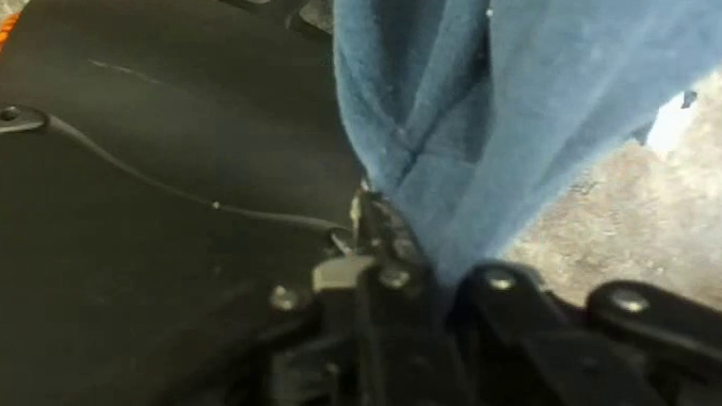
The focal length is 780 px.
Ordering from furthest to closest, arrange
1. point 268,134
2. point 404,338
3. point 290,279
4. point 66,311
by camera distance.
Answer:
point 268,134
point 290,279
point 66,311
point 404,338

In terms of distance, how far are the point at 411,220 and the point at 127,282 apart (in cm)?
42.5

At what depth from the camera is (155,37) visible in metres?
0.699

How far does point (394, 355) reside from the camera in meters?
0.104

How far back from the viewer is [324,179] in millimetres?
697

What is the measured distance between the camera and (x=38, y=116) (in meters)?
0.632

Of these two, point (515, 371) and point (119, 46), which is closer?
point (515, 371)

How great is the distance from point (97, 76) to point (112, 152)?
0.247ft

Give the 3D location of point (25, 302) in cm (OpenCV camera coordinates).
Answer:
(-22.0, 6.6, 49.5)

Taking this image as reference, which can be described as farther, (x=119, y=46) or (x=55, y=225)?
(x=119, y=46)

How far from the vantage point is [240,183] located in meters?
0.660

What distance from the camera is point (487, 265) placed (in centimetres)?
13.8

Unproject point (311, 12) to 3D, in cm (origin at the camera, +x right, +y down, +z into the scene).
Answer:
(-7.9, -30.6, 123.4)

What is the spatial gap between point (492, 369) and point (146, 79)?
597mm

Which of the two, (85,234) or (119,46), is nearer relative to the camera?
(85,234)

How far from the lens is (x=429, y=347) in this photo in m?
0.106

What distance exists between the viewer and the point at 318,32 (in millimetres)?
1194

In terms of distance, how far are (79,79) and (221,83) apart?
12.6cm

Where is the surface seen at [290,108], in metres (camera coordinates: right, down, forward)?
(-0.065, -0.088, 0.716)

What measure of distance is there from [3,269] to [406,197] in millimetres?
429

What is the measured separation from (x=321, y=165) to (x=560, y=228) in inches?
36.91

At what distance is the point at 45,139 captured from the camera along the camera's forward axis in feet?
2.047

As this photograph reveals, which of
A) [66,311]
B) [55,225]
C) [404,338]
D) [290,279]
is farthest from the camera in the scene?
[290,279]
